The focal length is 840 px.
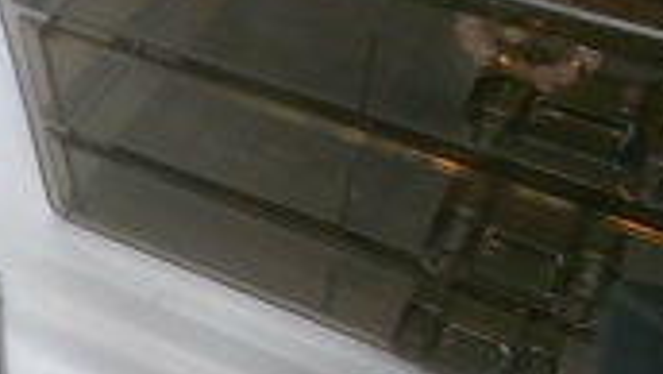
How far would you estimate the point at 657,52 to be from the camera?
0.134 meters

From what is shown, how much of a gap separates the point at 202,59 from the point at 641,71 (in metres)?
0.080

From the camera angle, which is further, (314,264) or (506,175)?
(314,264)

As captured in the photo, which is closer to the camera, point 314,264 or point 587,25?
point 587,25

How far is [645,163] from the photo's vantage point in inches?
5.80

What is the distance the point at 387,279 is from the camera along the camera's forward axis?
192 mm

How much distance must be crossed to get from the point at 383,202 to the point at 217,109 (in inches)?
1.55

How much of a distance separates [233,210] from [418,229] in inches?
1.79

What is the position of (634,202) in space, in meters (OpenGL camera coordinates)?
(0.051, -0.003, -0.153)

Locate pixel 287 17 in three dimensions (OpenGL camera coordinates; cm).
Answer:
(-0.9, 3.0, -15.5)

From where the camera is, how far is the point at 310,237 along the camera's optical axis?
7.58 inches

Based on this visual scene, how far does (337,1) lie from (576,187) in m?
0.053

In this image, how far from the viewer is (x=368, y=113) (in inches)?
6.38

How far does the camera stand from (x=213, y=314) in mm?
213

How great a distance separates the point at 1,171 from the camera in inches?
9.40

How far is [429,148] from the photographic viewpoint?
16.2 centimetres

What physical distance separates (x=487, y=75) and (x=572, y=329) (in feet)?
0.203

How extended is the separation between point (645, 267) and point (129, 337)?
119 millimetres

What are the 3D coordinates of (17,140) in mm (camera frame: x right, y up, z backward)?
(-95, 14, -247)

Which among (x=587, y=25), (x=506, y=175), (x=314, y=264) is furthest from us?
(x=314, y=264)

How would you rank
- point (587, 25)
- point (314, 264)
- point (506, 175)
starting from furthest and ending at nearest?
1. point (314, 264)
2. point (506, 175)
3. point (587, 25)

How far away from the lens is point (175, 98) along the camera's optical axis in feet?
0.590
